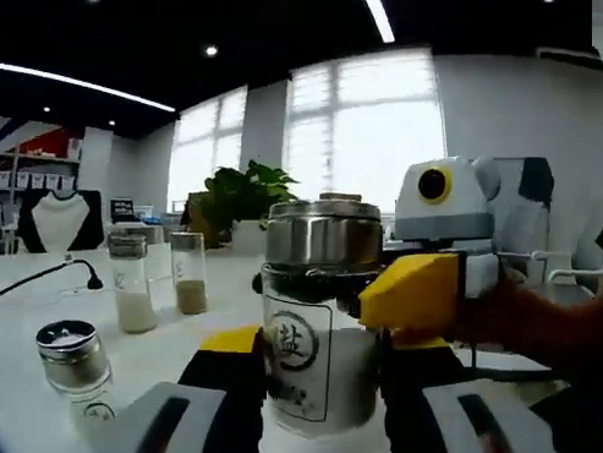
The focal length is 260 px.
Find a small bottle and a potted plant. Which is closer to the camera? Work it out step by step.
Small bottle: pixel (127, 246), depth: about 24.8 cm
Potted plant: pixel (239, 200), depth: about 95.6 cm
Depths: 24.8 < 95.6
Closer to the camera: small bottle
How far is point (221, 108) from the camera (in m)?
3.46
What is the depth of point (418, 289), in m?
0.08
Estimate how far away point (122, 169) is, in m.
4.17
